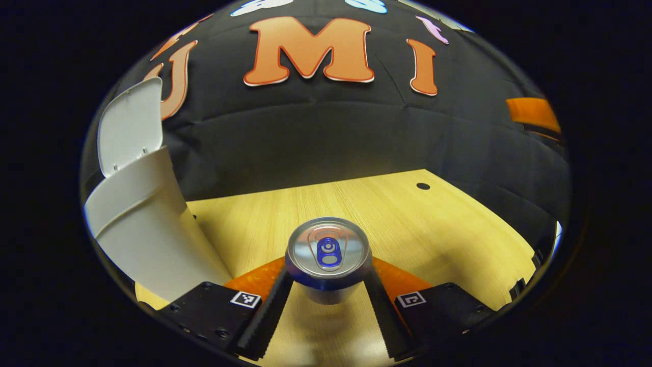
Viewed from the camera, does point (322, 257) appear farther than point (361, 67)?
No

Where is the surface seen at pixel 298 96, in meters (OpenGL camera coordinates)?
(-0.079, 0.298, -0.410)

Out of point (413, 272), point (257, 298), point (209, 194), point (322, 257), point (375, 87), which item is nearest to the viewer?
point (257, 298)

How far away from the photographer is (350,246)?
0.102 meters

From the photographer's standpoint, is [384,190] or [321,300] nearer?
[321,300]

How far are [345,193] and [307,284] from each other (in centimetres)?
46.2

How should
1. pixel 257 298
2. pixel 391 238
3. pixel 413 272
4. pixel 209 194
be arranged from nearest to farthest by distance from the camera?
pixel 257 298 < pixel 413 272 < pixel 391 238 < pixel 209 194

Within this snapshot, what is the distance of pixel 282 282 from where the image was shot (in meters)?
0.095

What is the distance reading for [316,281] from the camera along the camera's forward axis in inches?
3.38

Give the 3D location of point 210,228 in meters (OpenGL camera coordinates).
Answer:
(-0.343, -0.144, -0.386)

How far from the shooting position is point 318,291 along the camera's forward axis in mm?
90

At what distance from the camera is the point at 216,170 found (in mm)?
474

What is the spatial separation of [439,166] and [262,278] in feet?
3.093

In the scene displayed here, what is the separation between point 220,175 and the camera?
0.488 m

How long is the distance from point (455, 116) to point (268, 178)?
940mm

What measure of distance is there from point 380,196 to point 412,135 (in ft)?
1.114

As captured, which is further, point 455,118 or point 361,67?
point 455,118

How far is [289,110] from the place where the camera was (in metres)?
0.432

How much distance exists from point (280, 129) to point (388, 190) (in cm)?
42.7

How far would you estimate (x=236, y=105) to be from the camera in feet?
1.239

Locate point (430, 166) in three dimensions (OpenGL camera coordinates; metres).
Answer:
(0.540, 0.113, -0.708)

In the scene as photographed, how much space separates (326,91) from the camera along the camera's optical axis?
16.15 inches

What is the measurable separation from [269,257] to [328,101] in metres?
0.499
